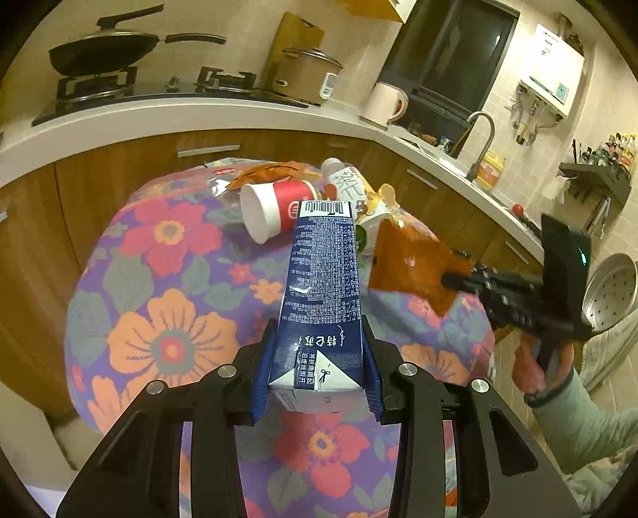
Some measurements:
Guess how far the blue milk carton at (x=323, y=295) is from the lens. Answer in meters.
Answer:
0.11 m
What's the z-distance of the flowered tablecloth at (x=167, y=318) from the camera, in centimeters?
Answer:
18 cm
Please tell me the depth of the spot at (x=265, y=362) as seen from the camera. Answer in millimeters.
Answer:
86 mm
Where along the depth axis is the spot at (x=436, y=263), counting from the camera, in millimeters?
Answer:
232 mm
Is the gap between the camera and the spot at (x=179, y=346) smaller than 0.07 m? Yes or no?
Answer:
No
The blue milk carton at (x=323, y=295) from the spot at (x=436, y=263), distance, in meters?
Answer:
0.17 m
